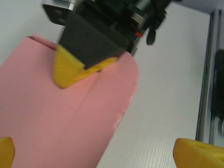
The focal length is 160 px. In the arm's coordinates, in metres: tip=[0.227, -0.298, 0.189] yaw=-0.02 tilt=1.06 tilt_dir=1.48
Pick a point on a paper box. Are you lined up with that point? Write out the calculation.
Paper box: pixel (58, 123)
Where the gripper would land, going straight down: (88, 161)
Gap right in the image: about -0.030 m
Gap up in the image: about 0.032 m
Image right, in the arm's axes = (cos(yaw), sin(yaw)) = (cos(-0.02), sin(-0.02)) = (1.000, -0.020)
Image up, in the arm's axes = (-sin(yaw), cos(yaw)) = (0.020, 1.000)
Move = gap right * image right + gap up * image up = -0.030 * (1.000, -0.020) + 0.032 * (0.020, 1.000) = (-0.029, 0.033) m
Goal = tip + move = (0.227, -0.298) + (-0.029, 0.033) = (0.198, -0.265) m
Distance to move = sqrt((-0.029)^2 + 0.033^2) = 0.044 m
Lined up (within 0.02 m)? 0.044 >= 0.02, so no
